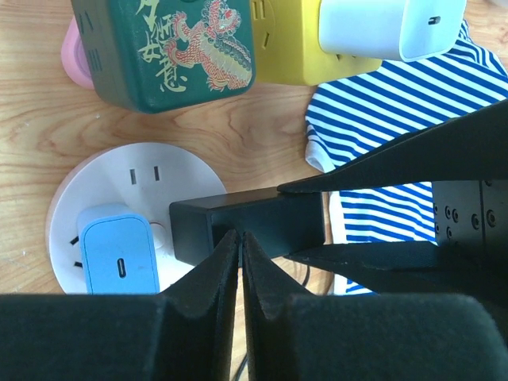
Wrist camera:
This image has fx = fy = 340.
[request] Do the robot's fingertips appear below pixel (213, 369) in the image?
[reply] No.
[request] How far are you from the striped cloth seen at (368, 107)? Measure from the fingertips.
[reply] Approximately 20.1cm.
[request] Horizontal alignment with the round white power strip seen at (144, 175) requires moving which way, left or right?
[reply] Left.
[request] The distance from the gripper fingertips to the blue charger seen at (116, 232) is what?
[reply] Approximately 4.9cm.
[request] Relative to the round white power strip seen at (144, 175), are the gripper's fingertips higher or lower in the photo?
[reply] Lower.
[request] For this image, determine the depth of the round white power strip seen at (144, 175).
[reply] Approximately 17.9cm.
